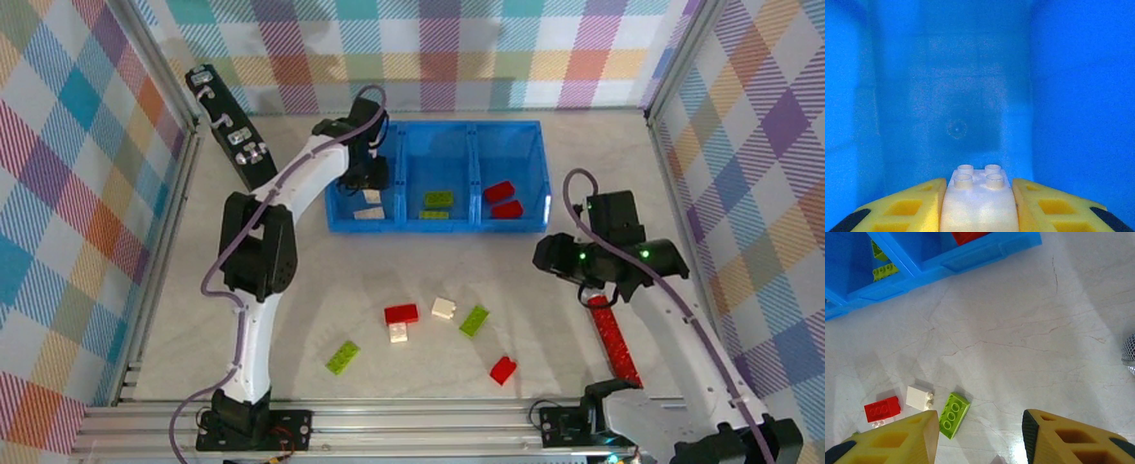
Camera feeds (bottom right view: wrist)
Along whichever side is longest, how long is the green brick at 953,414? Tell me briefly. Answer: Probably 66 millimetres.
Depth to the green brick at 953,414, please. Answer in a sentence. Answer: I'd say 274 millimetres.
